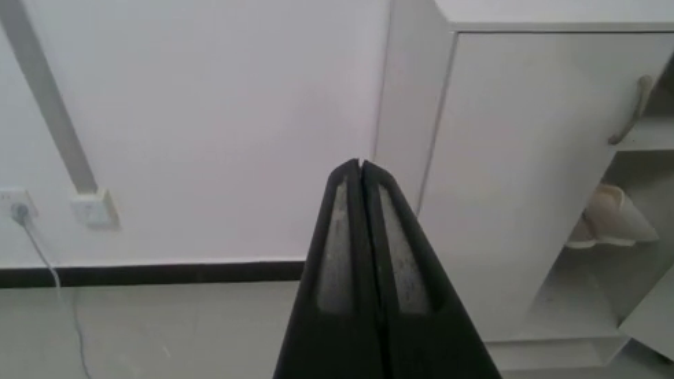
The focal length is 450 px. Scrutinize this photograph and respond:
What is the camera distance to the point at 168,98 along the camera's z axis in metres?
0.78

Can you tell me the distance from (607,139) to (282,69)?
0.49 metres

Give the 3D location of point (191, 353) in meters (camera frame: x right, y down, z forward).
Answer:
(-0.326, 0.367, 0.991)

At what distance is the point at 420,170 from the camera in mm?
572

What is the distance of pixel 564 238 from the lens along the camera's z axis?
2.264 feet

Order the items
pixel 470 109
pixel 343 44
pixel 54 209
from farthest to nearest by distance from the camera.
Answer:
1. pixel 54 209
2. pixel 343 44
3. pixel 470 109

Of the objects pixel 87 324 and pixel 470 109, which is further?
pixel 87 324

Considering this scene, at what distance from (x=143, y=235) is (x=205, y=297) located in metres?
0.21

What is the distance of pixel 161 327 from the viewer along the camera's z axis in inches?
40.45

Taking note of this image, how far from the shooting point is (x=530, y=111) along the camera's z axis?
519 mm

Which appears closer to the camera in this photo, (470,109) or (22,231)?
(470,109)

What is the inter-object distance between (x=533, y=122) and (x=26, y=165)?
0.89 m

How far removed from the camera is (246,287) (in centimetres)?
111.0

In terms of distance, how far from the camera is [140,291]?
1.09 metres

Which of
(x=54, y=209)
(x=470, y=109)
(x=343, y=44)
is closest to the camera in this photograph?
(x=470, y=109)

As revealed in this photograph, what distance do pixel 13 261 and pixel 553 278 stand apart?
4.057ft

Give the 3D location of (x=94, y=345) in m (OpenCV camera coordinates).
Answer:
(-0.550, 0.353, 0.993)

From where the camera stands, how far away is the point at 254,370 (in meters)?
0.97

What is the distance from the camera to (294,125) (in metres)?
0.83

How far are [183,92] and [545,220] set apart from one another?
0.61 m

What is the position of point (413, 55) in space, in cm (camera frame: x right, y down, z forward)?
(9.7, -17.0, 57.9)

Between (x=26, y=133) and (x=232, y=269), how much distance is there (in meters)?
0.51

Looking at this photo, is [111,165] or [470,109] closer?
[470,109]
